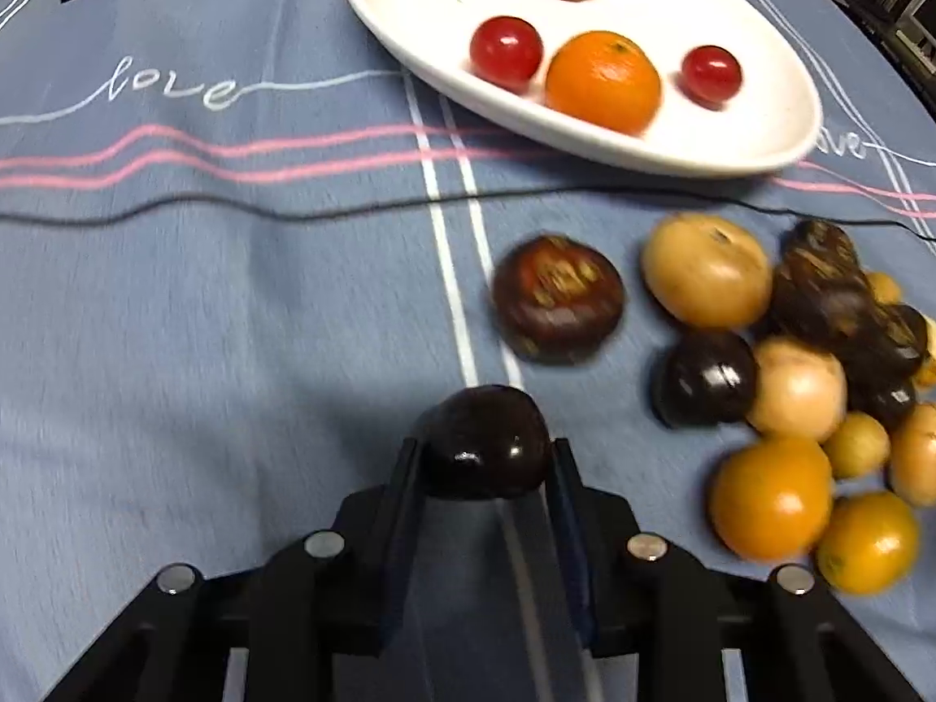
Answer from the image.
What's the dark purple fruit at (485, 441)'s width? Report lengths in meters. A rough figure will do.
roughly 0.03 m
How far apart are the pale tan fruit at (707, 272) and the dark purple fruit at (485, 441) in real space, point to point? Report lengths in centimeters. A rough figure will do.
The distance is about 9 cm.
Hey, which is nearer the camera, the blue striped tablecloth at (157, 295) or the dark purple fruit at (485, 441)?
The dark purple fruit is closest.
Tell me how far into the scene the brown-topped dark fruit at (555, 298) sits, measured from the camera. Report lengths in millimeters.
139 mm or so.
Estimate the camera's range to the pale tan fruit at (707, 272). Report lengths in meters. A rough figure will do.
Somewhere near 0.14 m.
